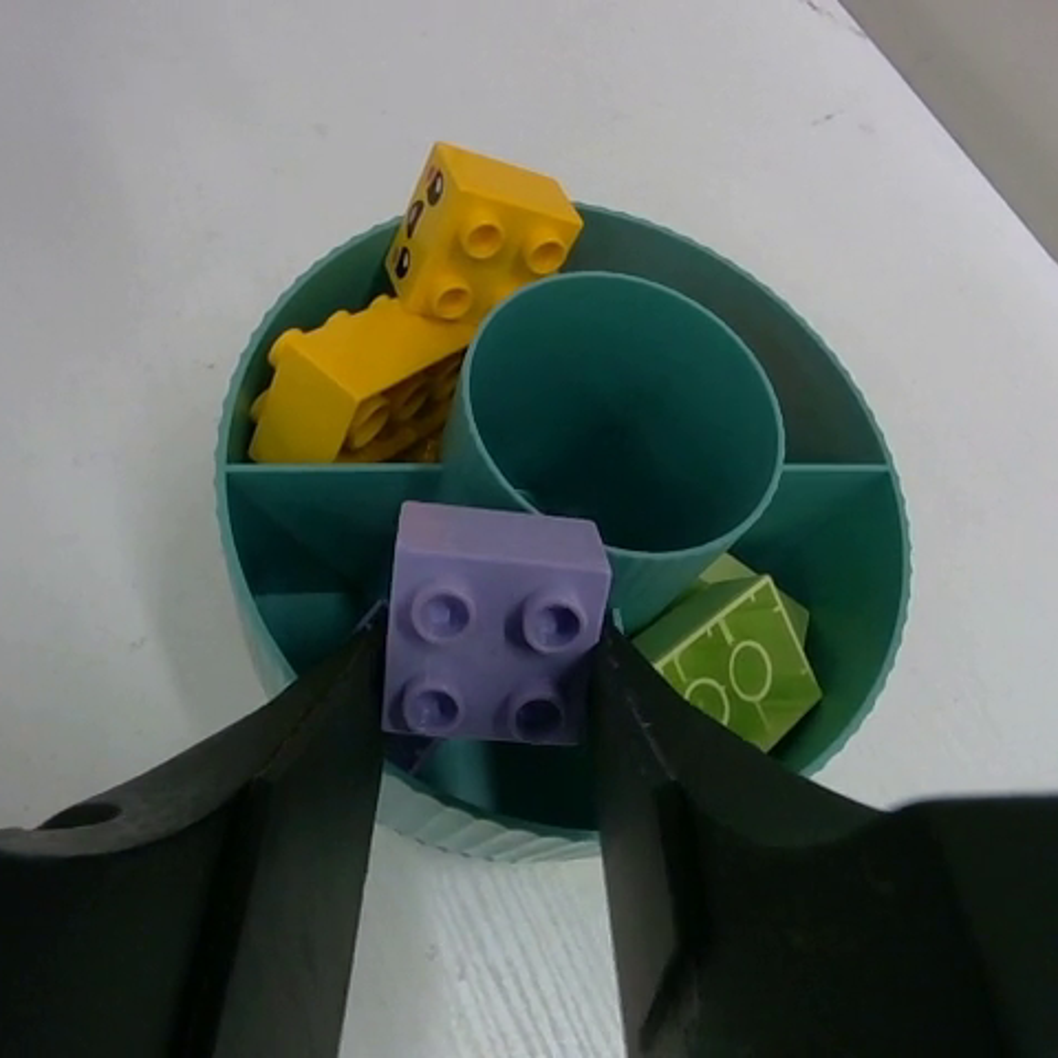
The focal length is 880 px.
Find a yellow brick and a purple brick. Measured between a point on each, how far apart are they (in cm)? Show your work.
Yellow brick: pixel (492, 225), depth ≈ 18.1 cm
Purple brick: pixel (497, 589), depth ≈ 12.9 cm
Difference in the image plane ≈ 7.2 cm
Depth difference = 18.1 - 12.9 = 5.2 cm
Straight-line distance = √(difference in the image plane² + depth difference²) = √(7.2² + 5.2²) = 8.9 cm
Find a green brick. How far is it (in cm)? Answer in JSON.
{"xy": [726, 644], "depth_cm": 18.2}
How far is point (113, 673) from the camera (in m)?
0.232
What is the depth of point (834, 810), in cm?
7.2
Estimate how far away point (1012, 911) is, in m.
0.031
